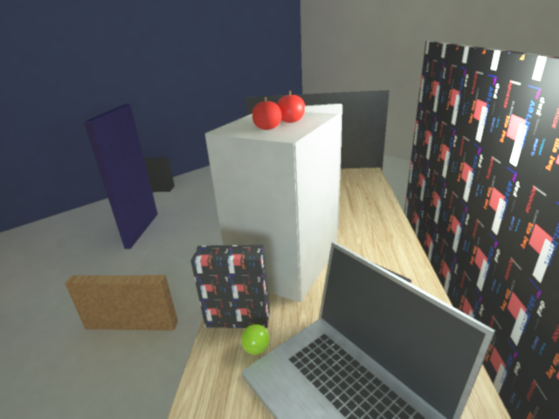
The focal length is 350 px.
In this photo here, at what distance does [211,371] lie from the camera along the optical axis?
2.505ft

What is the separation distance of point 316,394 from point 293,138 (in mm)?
534

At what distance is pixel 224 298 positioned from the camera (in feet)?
2.710

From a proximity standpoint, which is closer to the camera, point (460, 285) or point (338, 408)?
point (338, 408)

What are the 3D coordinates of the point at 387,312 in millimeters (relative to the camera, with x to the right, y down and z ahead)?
(217, 207, 696)

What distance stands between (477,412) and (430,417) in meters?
0.097

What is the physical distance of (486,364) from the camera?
40.50 inches

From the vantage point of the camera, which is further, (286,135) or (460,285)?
(460,285)

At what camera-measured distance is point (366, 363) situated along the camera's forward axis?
74.5 centimetres

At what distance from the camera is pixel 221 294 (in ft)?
2.690

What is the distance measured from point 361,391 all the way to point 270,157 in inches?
20.50

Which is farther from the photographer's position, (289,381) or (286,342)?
(286,342)

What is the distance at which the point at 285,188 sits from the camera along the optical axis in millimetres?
792

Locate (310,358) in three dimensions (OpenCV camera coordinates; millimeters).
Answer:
(69, 329, 764)

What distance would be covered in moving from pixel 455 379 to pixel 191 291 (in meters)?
1.894

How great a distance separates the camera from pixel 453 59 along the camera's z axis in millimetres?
1216

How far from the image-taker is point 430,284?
97.3 cm
